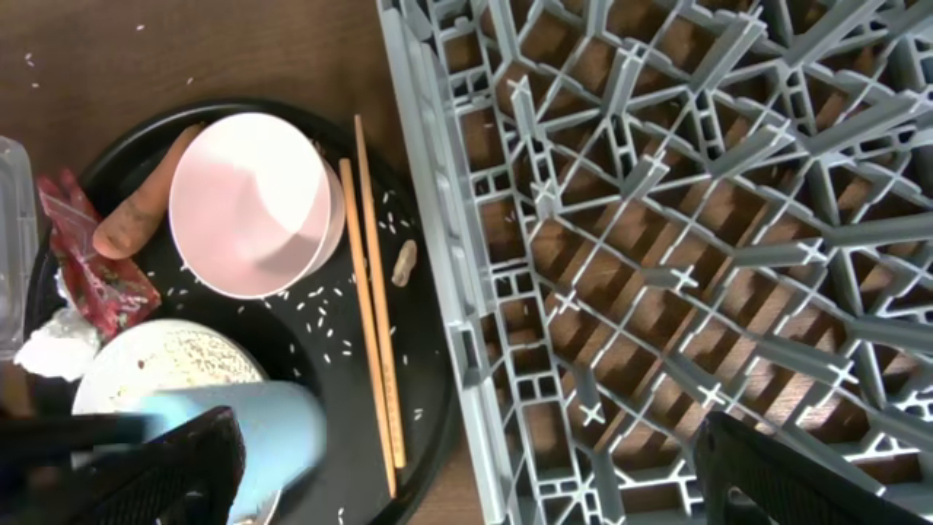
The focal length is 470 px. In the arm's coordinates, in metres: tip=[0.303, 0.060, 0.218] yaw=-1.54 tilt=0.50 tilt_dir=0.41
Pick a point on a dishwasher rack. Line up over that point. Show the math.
Dishwasher rack: pixel (700, 219)
Where the gripper would land: (531, 324)
Gap right in the image ≈ 0.102 m
Gap up in the image ≈ 0.067 m
Image right, in the arm's axes = (cos(yaw), sin(yaw)) = (cos(-1.54), sin(-1.54)) = (0.031, -1.000)
Image up, in the arm's axes = (-sin(yaw), cos(yaw)) = (1.000, 0.031)
Move = gap right × image right + gap up × image up = 0.102 × (0.031, -1.000) + 0.067 × (1.000, 0.031) = (0.070, -0.100) m
Goal = tip + move = (0.303, 0.060) + (0.070, -0.100) = (0.373, -0.040) m
Length of the move = √(0.070² + (-0.100)²) = 0.122 m
Lined up already (within 0.02 m)? 0.122 ≥ 0.02, so no
